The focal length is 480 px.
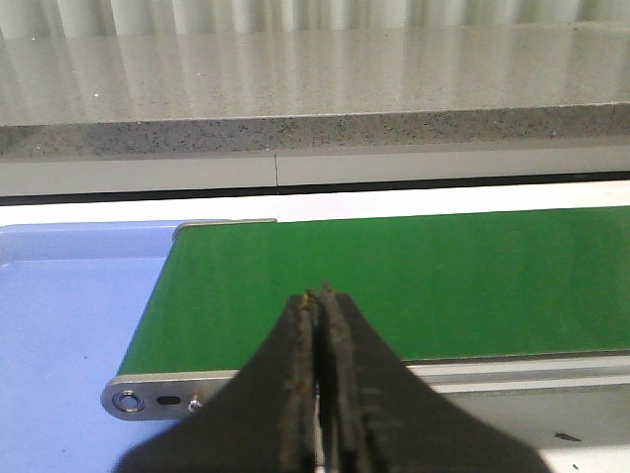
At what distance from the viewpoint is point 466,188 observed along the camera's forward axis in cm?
54.4

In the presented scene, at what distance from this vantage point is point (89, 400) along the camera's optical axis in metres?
0.322

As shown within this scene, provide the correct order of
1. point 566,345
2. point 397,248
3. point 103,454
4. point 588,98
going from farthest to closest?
point 588,98 > point 397,248 > point 103,454 > point 566,345

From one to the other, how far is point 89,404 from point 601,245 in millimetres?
355

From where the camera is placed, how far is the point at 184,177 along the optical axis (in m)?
0.564

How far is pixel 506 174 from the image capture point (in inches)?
22.56

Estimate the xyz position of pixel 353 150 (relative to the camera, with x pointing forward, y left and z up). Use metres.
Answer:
(0.547, -0.043, 0.098)

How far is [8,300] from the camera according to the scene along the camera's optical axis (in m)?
0.411

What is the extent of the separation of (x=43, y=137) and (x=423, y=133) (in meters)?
0.416

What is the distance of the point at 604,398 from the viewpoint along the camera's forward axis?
27.4 cm

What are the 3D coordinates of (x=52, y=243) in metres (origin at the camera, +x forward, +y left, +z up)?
(0.453, 0.242, -0.006)

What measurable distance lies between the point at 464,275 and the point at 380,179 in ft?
0.899

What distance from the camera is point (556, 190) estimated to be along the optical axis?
1.712 feet

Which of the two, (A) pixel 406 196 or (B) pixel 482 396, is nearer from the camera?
(B) pixel 482 396

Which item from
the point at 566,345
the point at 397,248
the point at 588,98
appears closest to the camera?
the point at 566,345

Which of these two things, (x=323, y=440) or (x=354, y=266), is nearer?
(x=323, y=440)

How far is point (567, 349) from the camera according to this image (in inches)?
10.05

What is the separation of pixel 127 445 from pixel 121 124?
349mm

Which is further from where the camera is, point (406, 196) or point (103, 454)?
point (406, 196)

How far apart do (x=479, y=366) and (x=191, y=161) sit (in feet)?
1.327

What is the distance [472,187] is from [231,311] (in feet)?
1.265

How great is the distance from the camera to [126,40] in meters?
0.964

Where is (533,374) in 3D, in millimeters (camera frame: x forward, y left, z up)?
(256, -113, -71)
